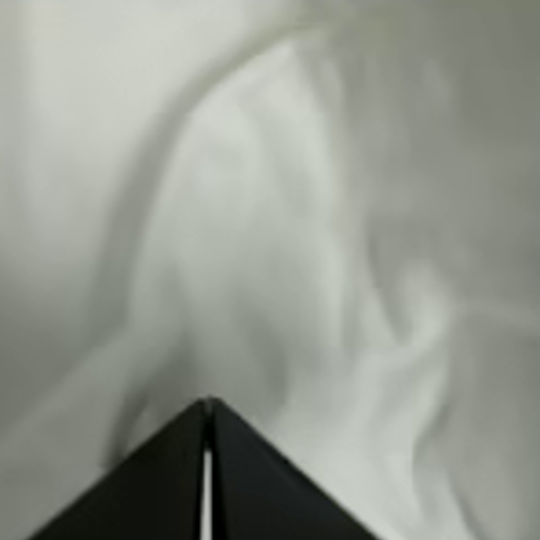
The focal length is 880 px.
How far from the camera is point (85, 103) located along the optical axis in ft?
0.587

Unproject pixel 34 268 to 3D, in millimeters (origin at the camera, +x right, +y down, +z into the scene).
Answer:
(-47, 0, 174)

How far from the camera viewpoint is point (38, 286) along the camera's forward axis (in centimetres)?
17.5

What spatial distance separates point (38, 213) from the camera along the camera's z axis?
174 millimetres

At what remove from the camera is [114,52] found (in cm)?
18.2

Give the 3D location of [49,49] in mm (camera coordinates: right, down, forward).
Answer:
(-44, -44, 173)

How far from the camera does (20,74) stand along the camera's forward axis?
169 mm

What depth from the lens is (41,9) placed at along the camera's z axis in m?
0.172

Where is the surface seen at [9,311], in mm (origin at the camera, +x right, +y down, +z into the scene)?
(-52, 8, 171)

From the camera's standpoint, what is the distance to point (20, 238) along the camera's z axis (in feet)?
0.562

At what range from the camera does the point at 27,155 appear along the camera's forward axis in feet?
0.562

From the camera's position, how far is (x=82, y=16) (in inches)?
6.98
